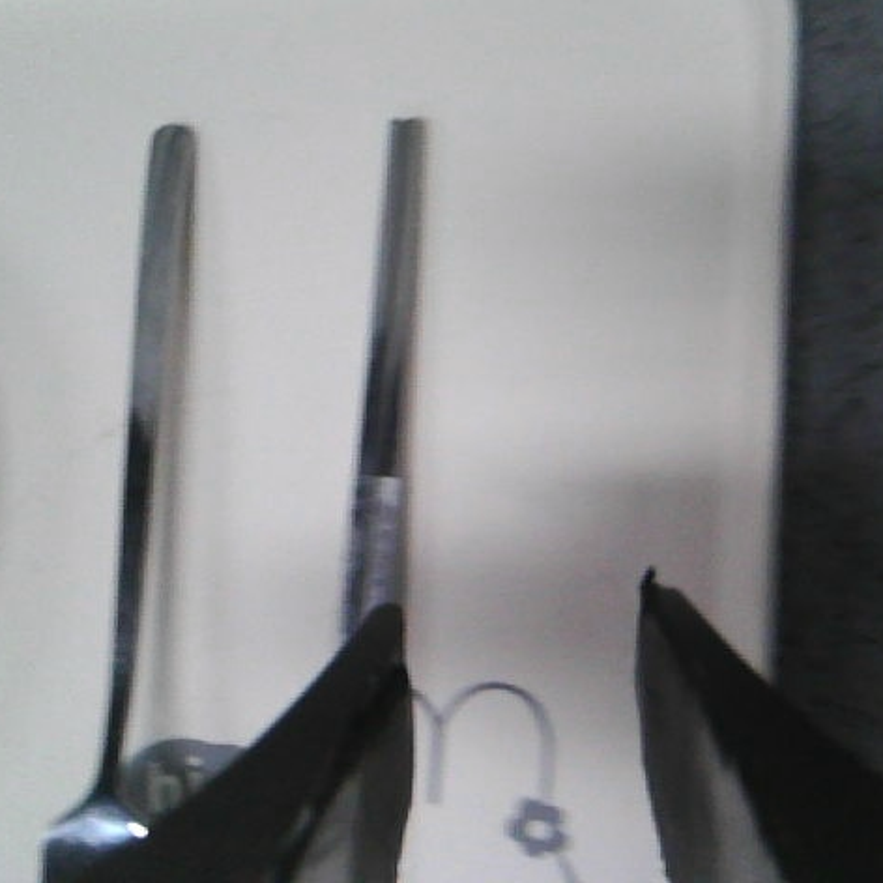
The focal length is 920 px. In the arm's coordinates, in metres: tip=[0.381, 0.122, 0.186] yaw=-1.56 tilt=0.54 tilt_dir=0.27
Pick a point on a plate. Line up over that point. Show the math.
Plate: pixel (599, 350)
Going straight down, the gripper lands at: (580, 626)
Gap right in the image ≈ 0.006 m
Gap up in the image ≈ 0.055 m
Image right, in the arm's axes = (cos(yaw), sin(yaw)) = (cos(-1.56), sin(-1.56)) = (0.011, -1.000)
Image up, in the arm's axes = (-sin(yaw), cos(yaw)) = (1.000, 0.011)
Move = gap right · image right + gap up · image up = 0.006 · (0.011, -1.000) + 0.055 · (1.000, 0.011) = (0.055, -0.005) m
New position = tip + move = (0.381, 0.122) + (0.055, -0.005) = (0.436, 0.117) m
Length of the move = √(0.055² + (-0.005)²) = 0.055 m
Lined up before the move (within 0.02 m)? 0.055 ≥ 0.02, so no
